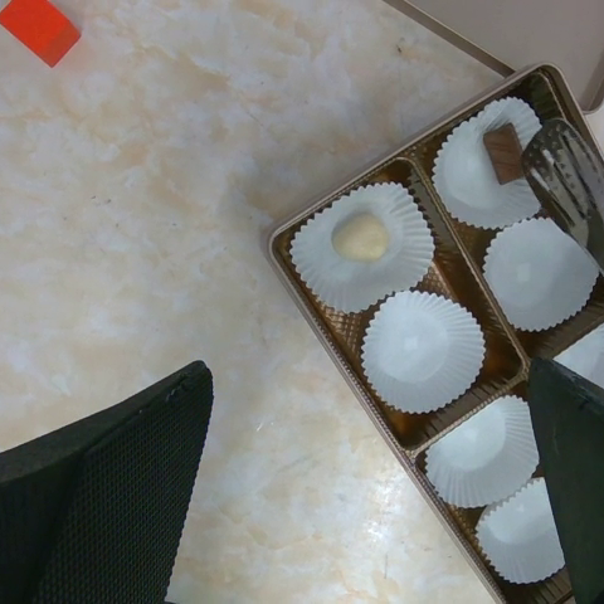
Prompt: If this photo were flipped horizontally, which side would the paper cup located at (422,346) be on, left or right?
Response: left

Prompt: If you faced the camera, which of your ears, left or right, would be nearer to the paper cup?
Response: left

